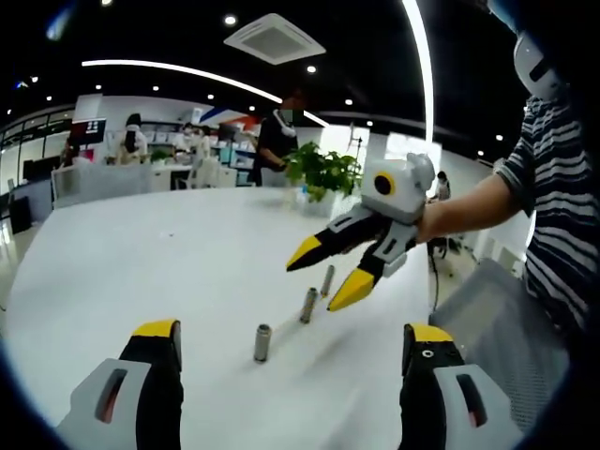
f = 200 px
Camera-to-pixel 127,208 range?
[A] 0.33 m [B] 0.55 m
B
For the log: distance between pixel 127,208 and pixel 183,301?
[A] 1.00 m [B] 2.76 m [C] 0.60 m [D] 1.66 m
C
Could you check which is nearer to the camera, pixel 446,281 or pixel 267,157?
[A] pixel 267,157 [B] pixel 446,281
A
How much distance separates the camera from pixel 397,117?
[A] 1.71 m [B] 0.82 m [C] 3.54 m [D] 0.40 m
C
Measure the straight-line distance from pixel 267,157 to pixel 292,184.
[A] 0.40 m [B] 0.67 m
B
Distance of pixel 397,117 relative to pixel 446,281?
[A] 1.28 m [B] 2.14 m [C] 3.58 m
C
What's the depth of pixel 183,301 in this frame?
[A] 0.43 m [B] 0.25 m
B
